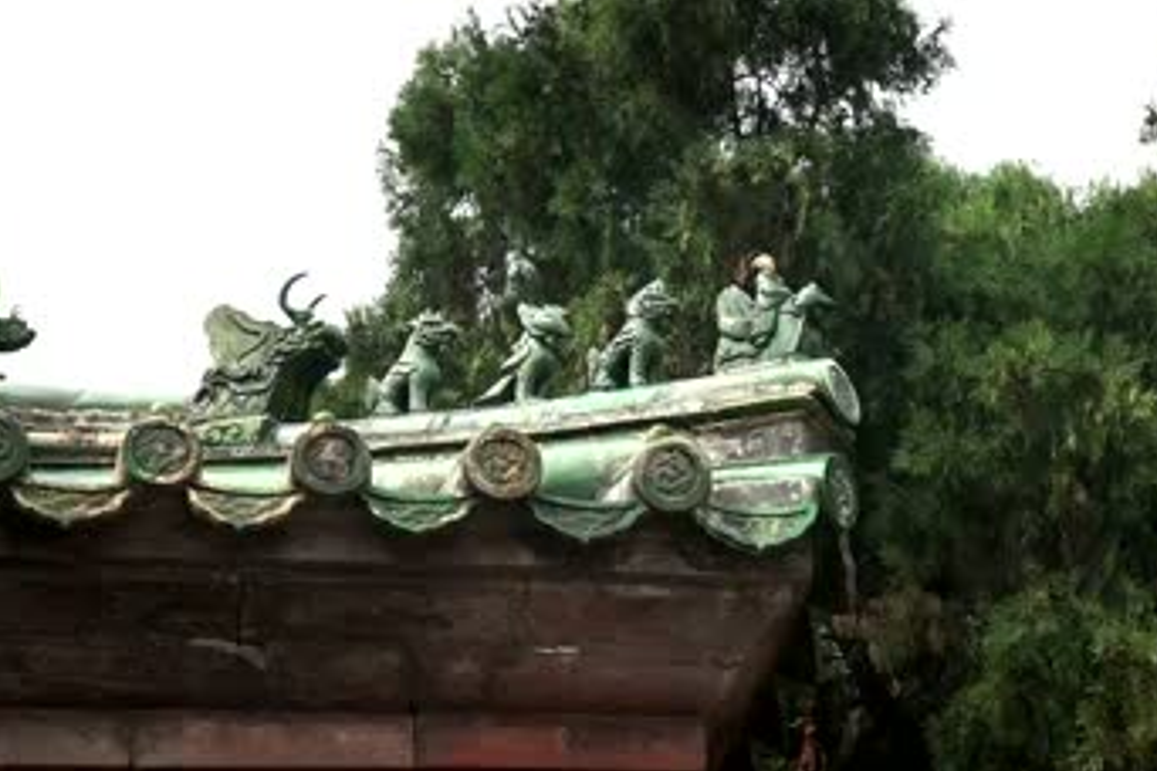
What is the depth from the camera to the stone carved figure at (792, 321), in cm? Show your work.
Opposite edges: (816, 282), (766, 360)
True size parallel to the image plane ~ 28.0 cm
Apparent size = sqrt((816 - 766)**2 + (360 - 282)**2) = 93 px
Focal length ~ 2500 px
Distance = focal length * true size / apparent size = 2500 * 28.0 / 93 = 752.7 cm
